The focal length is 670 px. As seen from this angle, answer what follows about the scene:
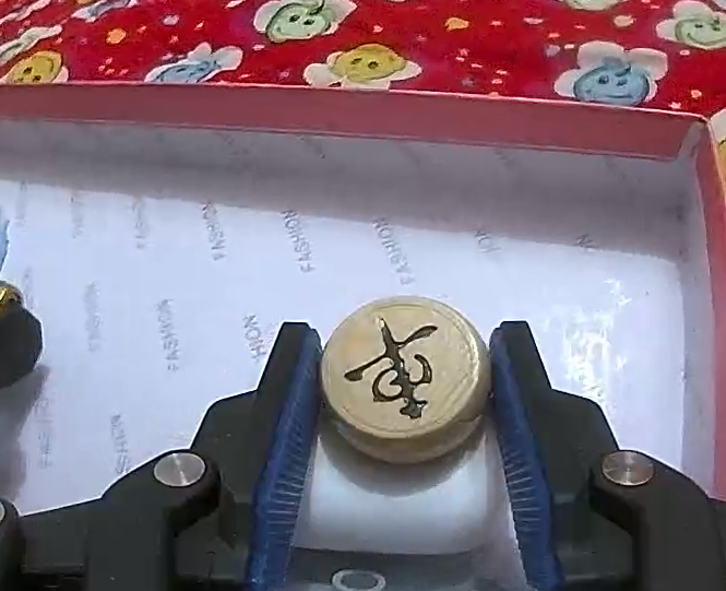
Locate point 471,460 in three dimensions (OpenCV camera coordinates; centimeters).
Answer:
(1.9, 3.0, 11.8)

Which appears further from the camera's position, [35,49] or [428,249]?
[35,49]

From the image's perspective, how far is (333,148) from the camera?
0.577 feet

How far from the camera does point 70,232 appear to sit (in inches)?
7.85

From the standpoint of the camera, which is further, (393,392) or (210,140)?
(210,140)

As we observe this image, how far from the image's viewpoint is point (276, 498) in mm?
85

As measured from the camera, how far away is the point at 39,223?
0.669 feet

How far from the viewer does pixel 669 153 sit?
0.146 metres

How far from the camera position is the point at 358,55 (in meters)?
0.233

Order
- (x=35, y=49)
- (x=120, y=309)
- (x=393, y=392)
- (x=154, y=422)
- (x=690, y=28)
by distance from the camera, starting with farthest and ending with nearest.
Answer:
1. (x=35, y=49)
2. (x=690, y=28)
3. (x=120, y=309)
4. (x=154, y=422)
5. (x=393, y=392)

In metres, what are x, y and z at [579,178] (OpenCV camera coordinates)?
(0.054, -0.028, 0.159)

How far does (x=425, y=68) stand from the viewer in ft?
0.735

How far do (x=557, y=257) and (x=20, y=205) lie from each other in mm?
174

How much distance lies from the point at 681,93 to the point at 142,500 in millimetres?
200

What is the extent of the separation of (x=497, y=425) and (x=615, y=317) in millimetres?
54

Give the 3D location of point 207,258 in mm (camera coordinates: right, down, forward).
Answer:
(-43, -9, 184)

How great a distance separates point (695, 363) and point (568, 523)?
0.252 ft

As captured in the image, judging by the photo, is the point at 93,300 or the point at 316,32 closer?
the point at 93,300

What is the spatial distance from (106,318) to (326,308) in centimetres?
6.3

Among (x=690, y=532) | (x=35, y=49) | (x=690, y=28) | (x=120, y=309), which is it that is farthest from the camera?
(x=35, y=49)

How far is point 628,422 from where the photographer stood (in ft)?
0.454

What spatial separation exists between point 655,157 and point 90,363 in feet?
0.506

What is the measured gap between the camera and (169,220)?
7.64 inches
